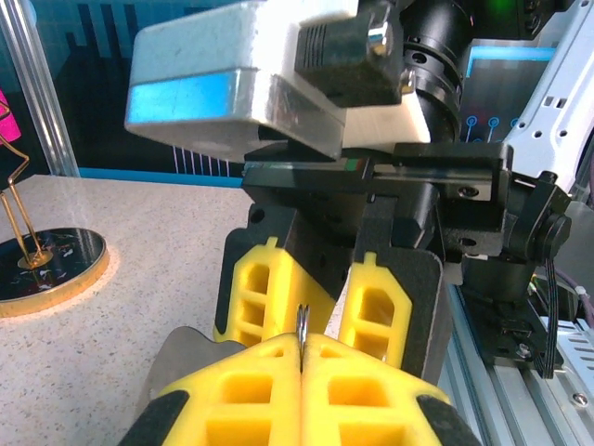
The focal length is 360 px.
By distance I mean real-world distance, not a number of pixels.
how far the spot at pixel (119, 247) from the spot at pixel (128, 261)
Close to 0.041m.
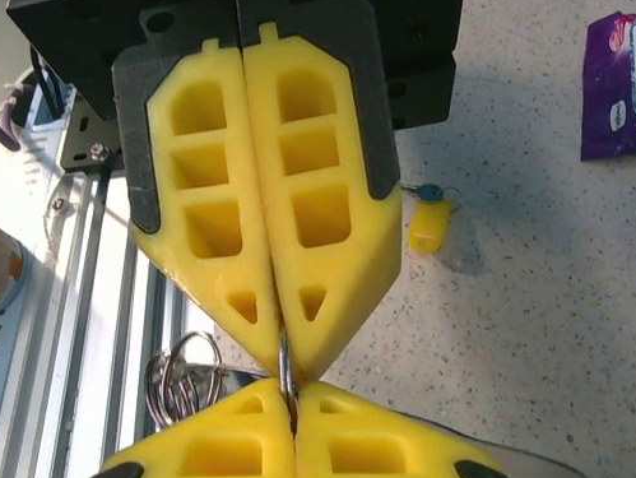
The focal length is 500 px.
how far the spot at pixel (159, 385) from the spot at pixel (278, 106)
Close to 0.249m.
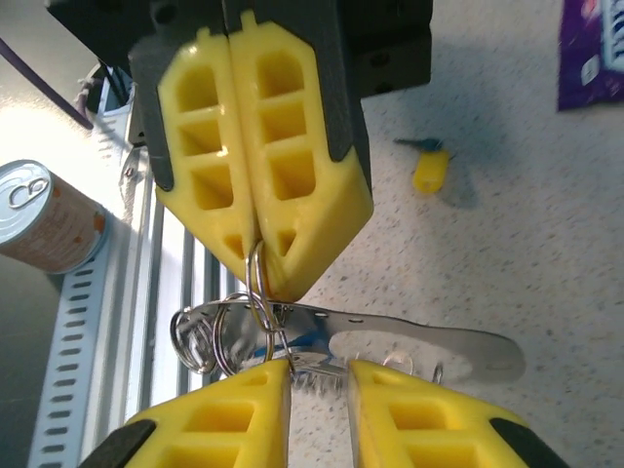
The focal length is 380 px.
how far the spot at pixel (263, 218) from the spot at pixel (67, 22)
Close to 0.079m.
